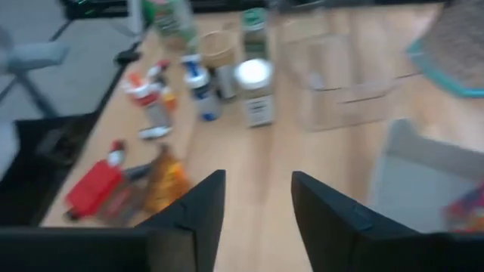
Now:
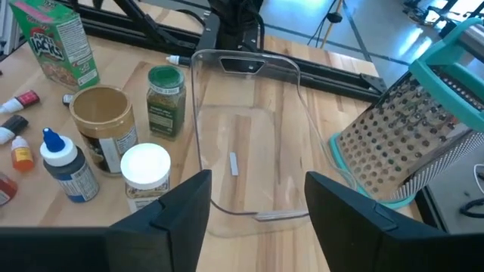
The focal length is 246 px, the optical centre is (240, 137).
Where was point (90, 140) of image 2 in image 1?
[211, 72]
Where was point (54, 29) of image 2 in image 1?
[172, 5]
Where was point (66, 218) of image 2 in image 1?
[205, 130]
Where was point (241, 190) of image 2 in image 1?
[326, 99]
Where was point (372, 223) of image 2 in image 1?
on the gripper
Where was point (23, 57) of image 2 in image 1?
[150, 40]
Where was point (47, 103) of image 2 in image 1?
[172, 66]
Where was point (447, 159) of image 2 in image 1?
out of view
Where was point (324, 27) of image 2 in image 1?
out of view
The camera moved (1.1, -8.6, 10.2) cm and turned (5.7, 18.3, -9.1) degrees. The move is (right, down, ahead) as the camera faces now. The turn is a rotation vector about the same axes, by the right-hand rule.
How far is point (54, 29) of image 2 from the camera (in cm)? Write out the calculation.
Same point in image 1: (172, 5)
Lens distortion: small
With the camera's turn undone = (172, 5) rotated by (-5.7, -18.3, 9.1) degrees = (106, 4)
Disparity in x = 106 - 54 = 52 px
Pixels from centre = 106 - 240 = -134 px
Depth = (focal length * move right - pixels from centre * move ahead) / disparity = (246 * 1.1 - (-134) * 10.2) / 52 = (270.6 - (-1366.8)) / 52 = 1637.4 / 52 = 31.5 cm
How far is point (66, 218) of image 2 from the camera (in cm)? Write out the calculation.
Same point in image 1: (205, 130)
Lens distortion: small
With the camera's turn undone = (205, 130) rotated by (-5.7, -18.3, 9.1) degrees = (118, 142)
Disparity in y = 142 - 218 = -76 px
Pixels from centre = 142 - 137 = 5 px
Depth = (focal length * move down - pixels from centre * move ahead) / disparity = (246 * (-8.6) - 5 * 10.2) / (-76) = (-2115.6 - 51) / (-76) = -2166.6 / (-76) = 28.5 cm
